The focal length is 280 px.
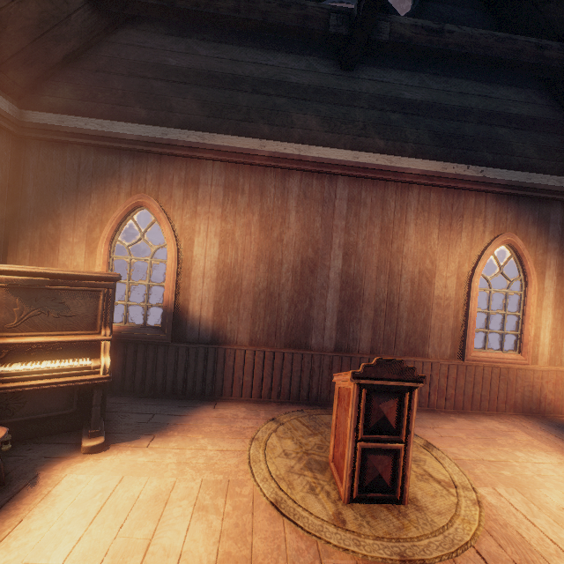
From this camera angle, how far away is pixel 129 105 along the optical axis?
4.39m

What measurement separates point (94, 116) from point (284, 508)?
18.7ft

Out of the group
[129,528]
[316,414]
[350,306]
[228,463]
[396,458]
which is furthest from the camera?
[350,306]

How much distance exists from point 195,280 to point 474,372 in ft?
16.1

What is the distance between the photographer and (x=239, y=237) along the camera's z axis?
4.50 metres

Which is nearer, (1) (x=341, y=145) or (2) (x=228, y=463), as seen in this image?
(2) (x=228, y=463)

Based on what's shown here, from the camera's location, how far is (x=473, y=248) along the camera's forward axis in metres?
4.80

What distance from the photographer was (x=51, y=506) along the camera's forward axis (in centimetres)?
226

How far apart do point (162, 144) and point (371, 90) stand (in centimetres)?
351

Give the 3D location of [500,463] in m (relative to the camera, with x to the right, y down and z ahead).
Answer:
(2.60, 2.17, 3.37)

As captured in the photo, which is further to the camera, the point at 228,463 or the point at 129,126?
the point at 129,126

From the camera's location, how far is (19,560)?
1.83 metres

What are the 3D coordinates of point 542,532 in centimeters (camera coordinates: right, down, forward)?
(223, 214, 241)

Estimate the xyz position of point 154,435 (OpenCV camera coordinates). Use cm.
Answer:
(-151, 182, 334)

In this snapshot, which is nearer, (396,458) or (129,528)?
(129,528)

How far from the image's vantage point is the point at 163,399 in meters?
4.29

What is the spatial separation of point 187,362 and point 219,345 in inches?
22.2

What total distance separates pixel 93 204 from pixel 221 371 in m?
3.24

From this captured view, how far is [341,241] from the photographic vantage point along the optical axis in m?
4.63

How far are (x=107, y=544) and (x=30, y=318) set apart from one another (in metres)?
2.29

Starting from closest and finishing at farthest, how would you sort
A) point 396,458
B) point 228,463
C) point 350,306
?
point 396,458
point 228,463
point 350,306

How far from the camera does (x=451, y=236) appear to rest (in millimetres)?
4770

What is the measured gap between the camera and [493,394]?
482cm
